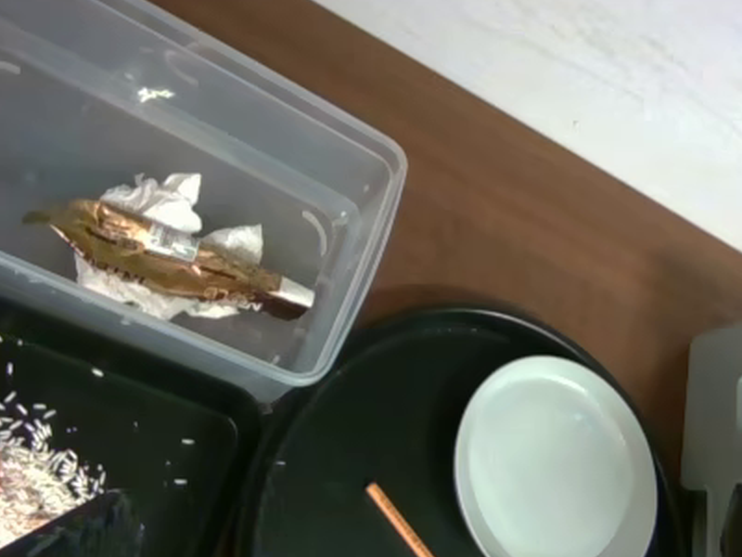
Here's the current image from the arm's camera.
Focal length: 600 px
The distance from the fingertips to the white tissue at (162, 203) is 349 millimetres.
The left/right displacement of the wooden chopstick relative to the tool tip is 45 millimetres left.
Along where the gripper points, the separation between its tips and the gold-brown wrapper is 272 millimetres.
The side of the gripper that the gold-brown wrapper is on is the left.
The forward distance from the fingertips along the gripper's axis to the wooden chopstick is 255 millimetres.
